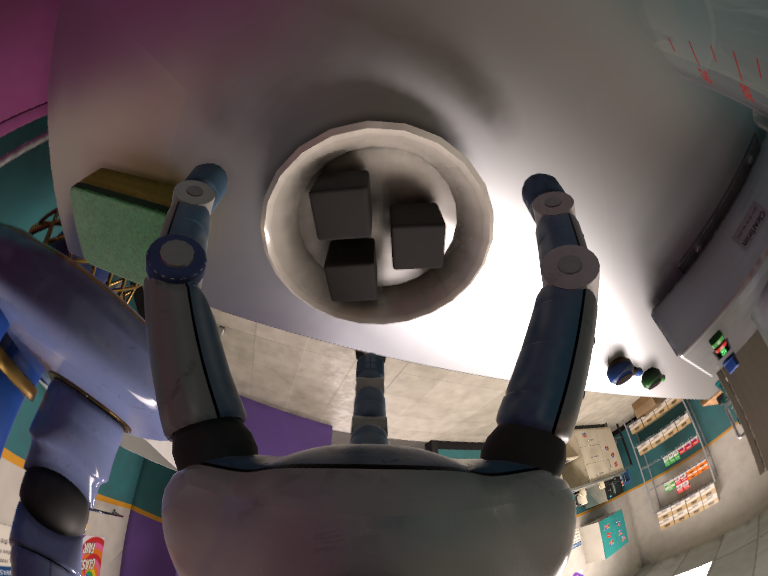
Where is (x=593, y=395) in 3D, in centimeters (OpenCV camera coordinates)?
(217.9, 111.8, 232.8)

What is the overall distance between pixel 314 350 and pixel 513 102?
65.07 inches

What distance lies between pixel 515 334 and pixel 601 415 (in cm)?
414.4

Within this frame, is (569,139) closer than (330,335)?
Yes

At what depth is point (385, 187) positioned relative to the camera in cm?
14.3

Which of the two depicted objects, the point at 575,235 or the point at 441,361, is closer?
the point at 575,235

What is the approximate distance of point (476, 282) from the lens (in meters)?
0.193

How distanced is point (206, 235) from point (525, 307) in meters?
0.216

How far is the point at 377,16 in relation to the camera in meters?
0.090

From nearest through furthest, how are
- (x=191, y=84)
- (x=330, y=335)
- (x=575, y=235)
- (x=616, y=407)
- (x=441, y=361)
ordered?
(x=575, y=235), (x=191, y=84), (x=330, y=335), (x=441, y=361), (x=616, y=407)

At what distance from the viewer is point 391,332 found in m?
0.225

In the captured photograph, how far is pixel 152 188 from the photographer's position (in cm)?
12.6

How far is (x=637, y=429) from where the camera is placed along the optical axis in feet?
9.609

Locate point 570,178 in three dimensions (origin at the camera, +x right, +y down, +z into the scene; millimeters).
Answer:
(112, -66, 141)

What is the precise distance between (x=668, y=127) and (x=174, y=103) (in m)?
0.307

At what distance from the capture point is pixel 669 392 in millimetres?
425

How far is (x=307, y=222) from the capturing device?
0.155 meters

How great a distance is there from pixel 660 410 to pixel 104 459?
5.411m

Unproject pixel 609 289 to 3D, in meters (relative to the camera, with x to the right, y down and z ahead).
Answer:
(0.197, 0.001, 0.200)

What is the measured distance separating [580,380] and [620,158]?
16.7 cm

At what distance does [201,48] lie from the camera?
90 mm

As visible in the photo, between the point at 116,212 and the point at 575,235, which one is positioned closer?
the point at 575,235

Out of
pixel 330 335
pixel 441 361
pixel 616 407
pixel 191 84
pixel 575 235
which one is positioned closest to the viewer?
pixel 575 235
